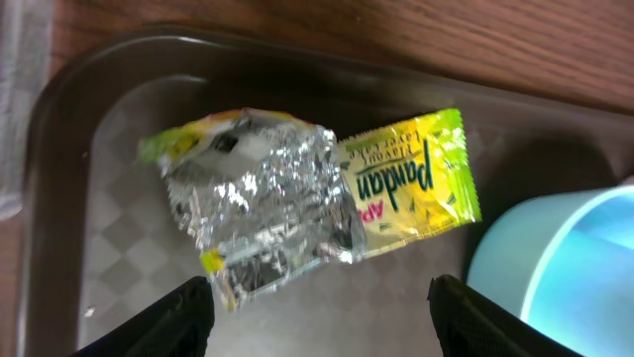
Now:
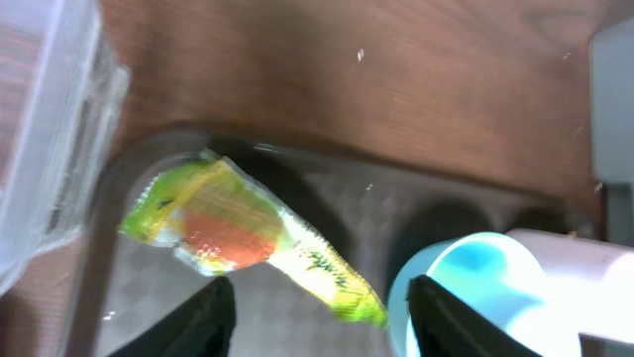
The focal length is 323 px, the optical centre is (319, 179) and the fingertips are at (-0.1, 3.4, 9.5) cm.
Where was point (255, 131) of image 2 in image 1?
[278, 34]
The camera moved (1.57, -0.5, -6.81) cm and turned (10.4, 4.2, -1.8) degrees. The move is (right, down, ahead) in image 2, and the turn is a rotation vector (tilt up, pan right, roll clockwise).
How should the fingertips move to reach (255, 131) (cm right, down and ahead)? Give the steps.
Match in image 1: (278, 34)
Lens distortion: small
With the camera's turn undone = (278, 34) rotated by (-10.4, -4.2, 1.8) degrees = (260, 97)
Disparity in y = 97 − 131 = -34 px
Pixels from centre = 97 − 179 = -82 px
Depth = (focal length × move down − pixels from centre × move ahead) / disparity = (323 × (-0.5) − (-82) × (-6.81)) / (-34) = (-161.5 − 558.42) / (-34) = -719.92 / (-34) = 21.2 cm
Right of the camera = (x − centre x) × depth / focal length = (255 − 319) × 21.2 / 323 = -4.2 cm
Down from the camera = (y − centre y) × depth / focal length = (131 − 179) × 21.2 / 323 = -3.2 cm
Offset = (right, down, depth) − fingertips = (-4.2, -3.2, 21.2) − (-0.1, 3.4, 9.5) = (-4.1, -6.6, 11.7) cm
Between the fingers? no
